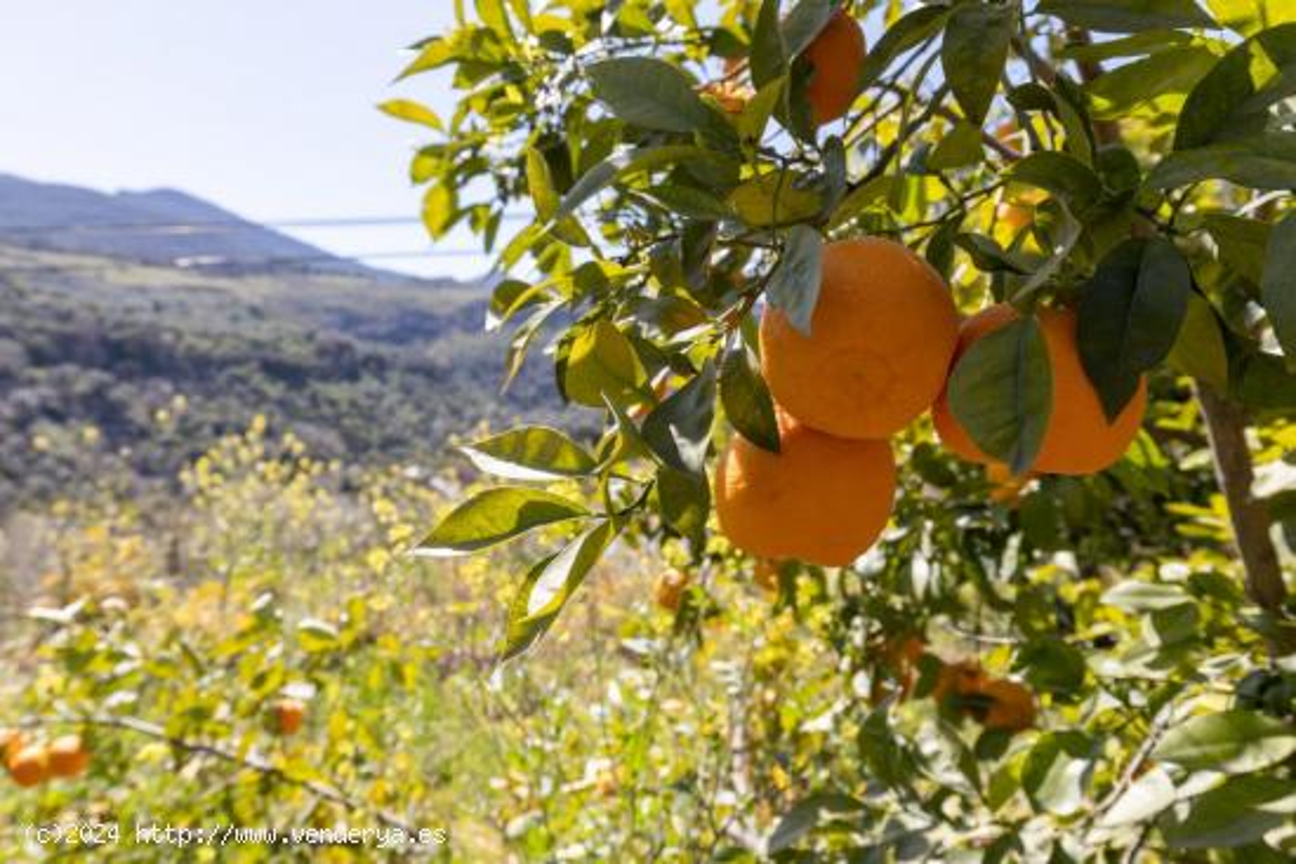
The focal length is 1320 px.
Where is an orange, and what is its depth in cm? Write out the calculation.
Pixel: (1068, 410)
Opposite edges: (960, 347), (1127, 446)
Apparent size = √((1127 − 960)² + (446 − 347)²) = 194 px
Actual size ≈ 7.8 cm
Distance from the camera = focal length × actual size ÷ apparent size = 1320 × 7.8 ÷ 194 = 53.1 cm
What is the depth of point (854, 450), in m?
0.612
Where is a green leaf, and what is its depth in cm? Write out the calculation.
Pixel: (1132, 316)
Opposite edges: (1103, 410), (1158, 238)
Apparent size = √((1158 − 1103)² + (410 − 238)²) = 181 px
Actual size ≈ 6.6 cm
Distance from the camera = focal length × actual size ÷ apparent size = 1320 × 6.6 ÷ 181 = 48.1 cm
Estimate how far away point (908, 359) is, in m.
0.529
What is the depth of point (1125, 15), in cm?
51.2
